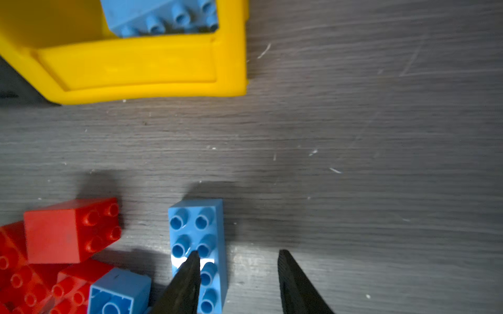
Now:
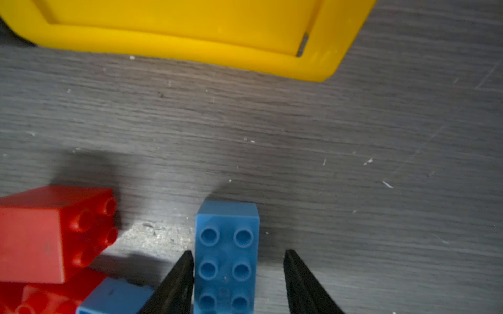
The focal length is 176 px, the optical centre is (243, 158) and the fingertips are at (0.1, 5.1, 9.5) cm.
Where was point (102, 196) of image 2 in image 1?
[107, 202]
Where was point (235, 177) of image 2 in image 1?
[204, 178]
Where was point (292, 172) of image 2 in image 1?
[249, 169]
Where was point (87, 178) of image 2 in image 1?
[99, 190]
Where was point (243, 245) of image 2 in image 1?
[201, 228]
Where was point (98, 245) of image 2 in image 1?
[105, 239]
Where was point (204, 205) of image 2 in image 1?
[179, 202]
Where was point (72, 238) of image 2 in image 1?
[84, 231]
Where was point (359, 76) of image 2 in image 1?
[292, 84]
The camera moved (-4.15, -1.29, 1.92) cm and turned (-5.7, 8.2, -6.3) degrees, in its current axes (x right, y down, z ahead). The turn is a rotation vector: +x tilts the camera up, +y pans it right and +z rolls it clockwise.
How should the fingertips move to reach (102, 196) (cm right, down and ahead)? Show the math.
In image 1: (107, 202)
Lens distortion: small
With the camera's turn undone = (107, 202) rotated by (5.7, -8.2, 6.3) degrees = (61, 170)
Disparity in x = 61 - 102 = -41 px
Pixels from centre = 61 - 243 = -182 px
Depth = (focal length × move right - pixels from centre × move ahead) / disparity = (176 × (-4.15) - (-182) × 1.92) / (-41) = (-730.4 - (-349.44)) / (-41) = -380.96 / (-41) = 9.3 cm
Right of the camera = (x - centre x) × depth / focal length = (102 - 243) × 9.3 / 176 = -7.5 cm
Down from the camera = (y - centre y) × depth / focal length = (196 - 158) × 9.3 / 176 = 2.0 cm
Offset = (right, down, depth) - fingertips = (-7.5, 2.0, 9.3) - (0.1, 5.1, 9.5) = (-7.6, -3.1, -0.2) cm
Between the fingers? no
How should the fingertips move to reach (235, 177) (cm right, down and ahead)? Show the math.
In image 1: (204, 178)
Lens distortion: small
With the camera's turn undone = (204, 178) rotated by (5.7, -8.2, 6.3) degrees = (176, 155)
Disparity in x = 176 - 235 = -59 px
Pixels from centre = 176 - 243 = -67 px
Depth = (focal length × move right - pixels from centre × move ahead) / disparity = (176 × (-4.15) - (-67) × 1.92) / (-59) = (-730.4 - (-128.64)) / (-59) = -601.76 / (-59) = 10.2 cm
Right of the camera = (x - centre x) × depth / focal length = (235 - 243) × 10.2 / 176 = -0.5 cm
Down from the camera = (y - centre y) × depth / focal length = (177 - 158) × 10.2 / 176 = 1.1 cm
Offset = (right, down, depth) - fingertips = (-0.5, 1.1, 10.2) - (0.1, 5.1, 9.5) = (-0.6, -4.0, 0.7) cm
Between the fingers? no
